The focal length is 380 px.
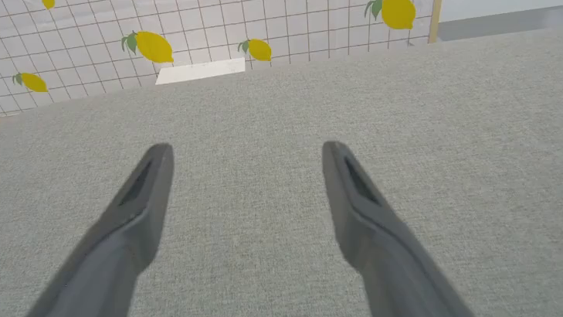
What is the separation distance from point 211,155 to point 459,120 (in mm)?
196

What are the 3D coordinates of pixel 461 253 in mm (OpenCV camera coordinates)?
(98, 51, 222)

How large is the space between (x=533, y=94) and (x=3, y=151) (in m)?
0.49

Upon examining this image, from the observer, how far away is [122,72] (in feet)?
2.99

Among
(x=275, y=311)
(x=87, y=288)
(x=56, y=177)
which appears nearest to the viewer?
(x=87, y=288)

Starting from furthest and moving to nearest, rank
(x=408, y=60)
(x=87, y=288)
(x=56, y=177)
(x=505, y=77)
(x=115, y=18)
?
(x=115, y=18) > (x=408, y=60) > (x=505, y=77) > (x=56, y=177) > (x=87, y=288)

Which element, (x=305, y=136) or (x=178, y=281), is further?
(x=305, y=136)

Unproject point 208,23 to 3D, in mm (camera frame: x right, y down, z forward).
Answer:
(-171, -319, 855)

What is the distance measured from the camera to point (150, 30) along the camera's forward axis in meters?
0.85

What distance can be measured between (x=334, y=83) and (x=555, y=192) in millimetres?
195

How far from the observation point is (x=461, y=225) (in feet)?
0.77

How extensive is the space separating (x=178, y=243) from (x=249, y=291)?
5.8cm

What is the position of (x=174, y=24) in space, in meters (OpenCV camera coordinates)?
(-0.251, -0.317, 0.847)

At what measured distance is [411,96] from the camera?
34.2cm

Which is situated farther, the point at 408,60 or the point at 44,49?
the point at 44,49

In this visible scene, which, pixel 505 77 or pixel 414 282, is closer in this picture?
pixel 414 282

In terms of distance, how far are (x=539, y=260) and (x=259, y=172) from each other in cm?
17.0

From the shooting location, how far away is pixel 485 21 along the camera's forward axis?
1.13 metres

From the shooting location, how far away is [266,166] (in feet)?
0.94

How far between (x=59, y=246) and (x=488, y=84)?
0.37 m

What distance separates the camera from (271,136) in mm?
315

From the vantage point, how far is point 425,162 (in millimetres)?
275

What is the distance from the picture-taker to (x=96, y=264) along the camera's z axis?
6.6 centimetres
